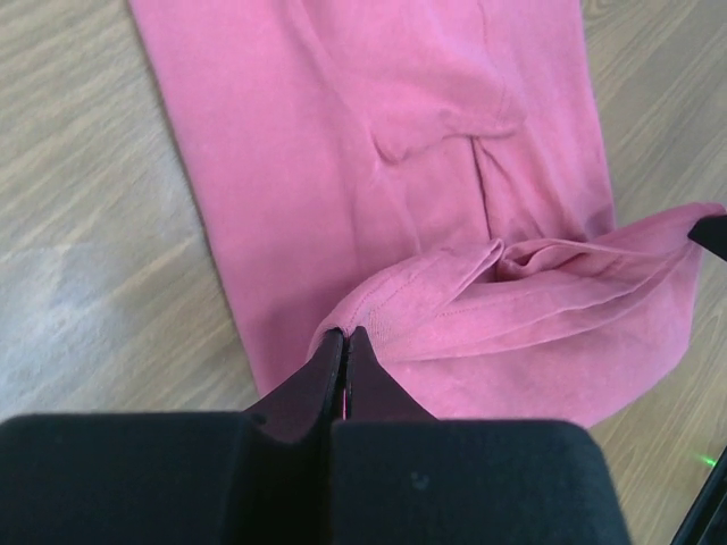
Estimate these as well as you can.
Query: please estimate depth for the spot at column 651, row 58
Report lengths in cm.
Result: 33.3 cm
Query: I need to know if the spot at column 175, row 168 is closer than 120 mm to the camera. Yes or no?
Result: no
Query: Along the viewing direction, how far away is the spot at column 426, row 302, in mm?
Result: 189 mm
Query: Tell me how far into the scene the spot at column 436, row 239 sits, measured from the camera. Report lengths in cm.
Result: 25.2 cm
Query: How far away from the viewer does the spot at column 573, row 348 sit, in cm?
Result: 24.8 cm
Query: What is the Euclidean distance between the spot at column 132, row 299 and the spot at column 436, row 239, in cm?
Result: 15.6 cm
